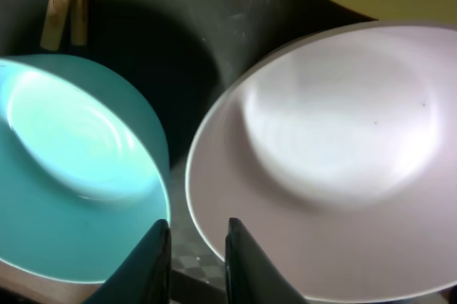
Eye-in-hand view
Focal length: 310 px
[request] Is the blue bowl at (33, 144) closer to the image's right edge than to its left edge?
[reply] No.
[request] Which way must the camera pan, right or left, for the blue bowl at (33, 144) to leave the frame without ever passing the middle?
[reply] Right.
